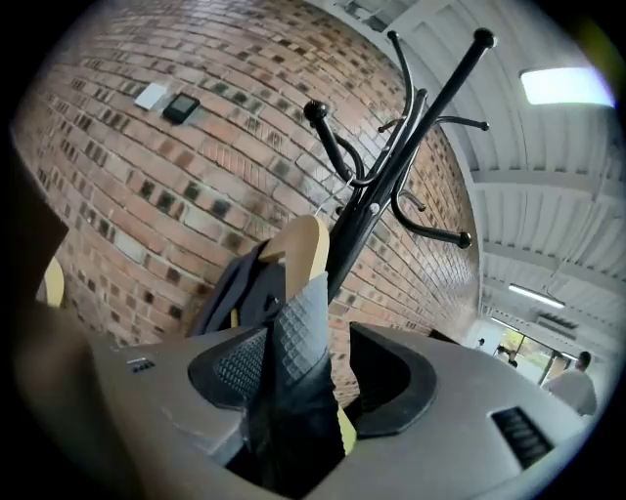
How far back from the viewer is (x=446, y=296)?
3.449ft

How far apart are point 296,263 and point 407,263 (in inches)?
28.99

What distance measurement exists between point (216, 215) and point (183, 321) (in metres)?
0.355

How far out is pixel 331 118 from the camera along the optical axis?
0.395 m

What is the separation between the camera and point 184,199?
30.2cm

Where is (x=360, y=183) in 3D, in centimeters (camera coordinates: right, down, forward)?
(5.4, -7.3, 15.4)

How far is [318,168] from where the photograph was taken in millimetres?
415

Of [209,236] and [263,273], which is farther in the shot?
[209,236]

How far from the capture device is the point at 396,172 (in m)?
0.148

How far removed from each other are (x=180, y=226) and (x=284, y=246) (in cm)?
36.9

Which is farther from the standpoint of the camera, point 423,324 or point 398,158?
point 423,324

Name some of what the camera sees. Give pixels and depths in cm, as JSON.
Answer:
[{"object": "jacket", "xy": [240, 288], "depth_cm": 18.0}]

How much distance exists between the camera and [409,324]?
83.5cm

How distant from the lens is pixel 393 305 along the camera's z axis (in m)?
0.694

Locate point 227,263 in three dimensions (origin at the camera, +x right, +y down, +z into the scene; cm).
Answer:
(-23.2, 4.0, 37.3)

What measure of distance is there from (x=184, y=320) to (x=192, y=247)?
0.245m

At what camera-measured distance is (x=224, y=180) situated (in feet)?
1.087

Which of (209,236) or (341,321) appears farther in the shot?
(341,321)
